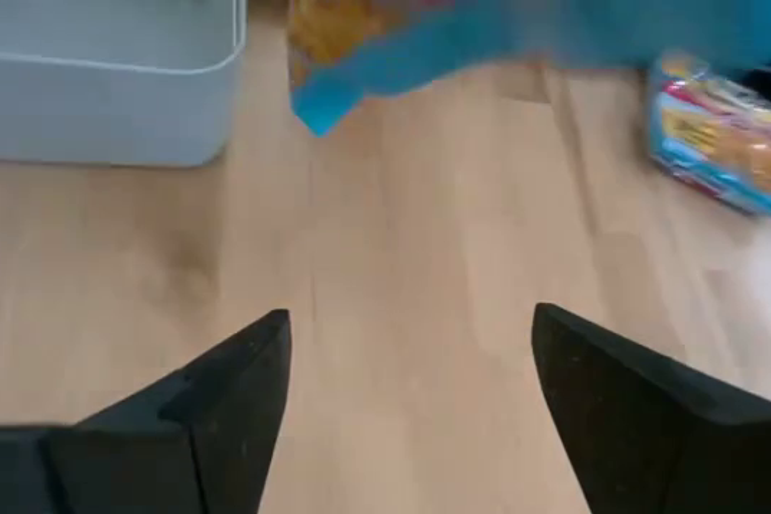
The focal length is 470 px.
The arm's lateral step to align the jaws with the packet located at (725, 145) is 25.6 centimeters to the right.
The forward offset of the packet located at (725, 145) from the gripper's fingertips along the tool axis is 25.3 centimeters.
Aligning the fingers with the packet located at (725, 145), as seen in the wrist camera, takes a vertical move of 1.3 centimeters up.
